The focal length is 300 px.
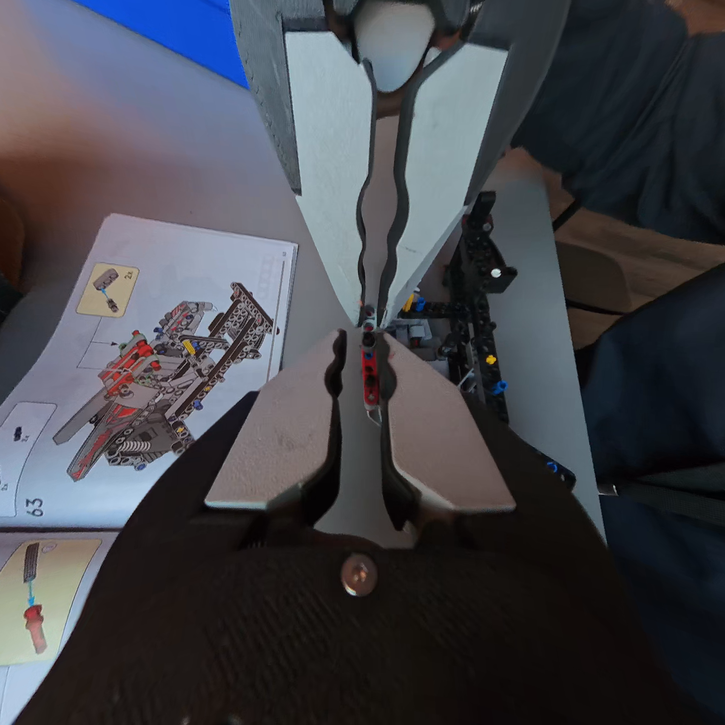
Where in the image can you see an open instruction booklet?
(157, 353)

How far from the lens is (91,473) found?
14.4cm

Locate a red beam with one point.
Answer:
[370, 376]

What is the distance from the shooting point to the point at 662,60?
21.6 cm

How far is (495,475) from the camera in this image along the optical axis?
7.0 centimetres

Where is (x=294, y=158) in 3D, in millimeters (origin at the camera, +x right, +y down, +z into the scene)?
(-23, -68, 102)

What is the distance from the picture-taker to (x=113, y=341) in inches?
7.05

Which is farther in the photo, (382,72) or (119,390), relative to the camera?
(119,390)

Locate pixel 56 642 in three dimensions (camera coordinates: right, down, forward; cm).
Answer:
(-11.8, 10.8, 11.7)

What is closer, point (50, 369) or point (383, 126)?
point (50, 369)

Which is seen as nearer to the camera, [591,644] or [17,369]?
[591,644]

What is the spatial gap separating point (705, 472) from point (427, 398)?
0.232 meters

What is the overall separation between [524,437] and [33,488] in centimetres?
27.4

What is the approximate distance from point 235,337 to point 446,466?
16.6cm

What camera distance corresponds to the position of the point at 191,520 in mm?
61

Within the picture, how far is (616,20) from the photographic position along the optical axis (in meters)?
0.196

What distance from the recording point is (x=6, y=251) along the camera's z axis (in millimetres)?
178

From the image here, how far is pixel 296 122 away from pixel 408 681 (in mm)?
133

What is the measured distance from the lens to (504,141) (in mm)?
100
